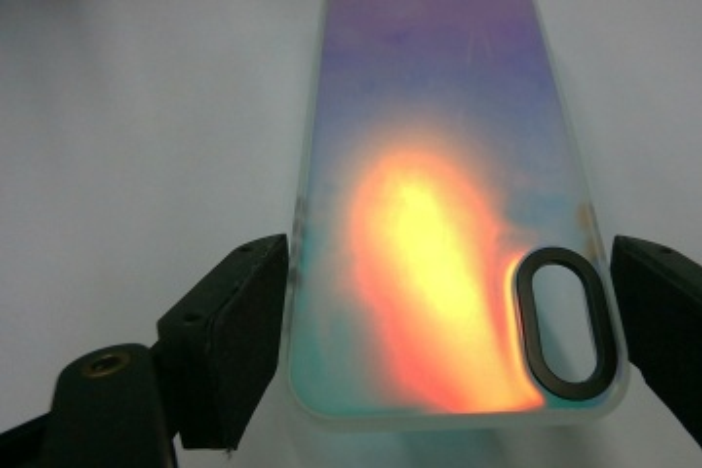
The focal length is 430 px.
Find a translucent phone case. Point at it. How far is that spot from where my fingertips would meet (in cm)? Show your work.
Where the fingertips would meet: pixel (445, 257), depth ≈ 11.2 cm
Translucent phone case: pixel (443, 209), depth ≈ 9.6 cm
Forward = object depth - fingertip depth = 9.6 - 11.2 = -1.6 cm
Right of the fingertips ≈ -0.2 cm
Down from the fingertips ≈ -1.2 cm
Total distance = sqrt(forward^2 + right^2 + down^2) = sqrt((-1.6)^2 + (-0.2)^2 + (-1.2)^2) = 2.0 cm
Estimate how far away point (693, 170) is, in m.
0.158
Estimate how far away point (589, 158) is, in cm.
15.9
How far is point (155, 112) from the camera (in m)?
0.160
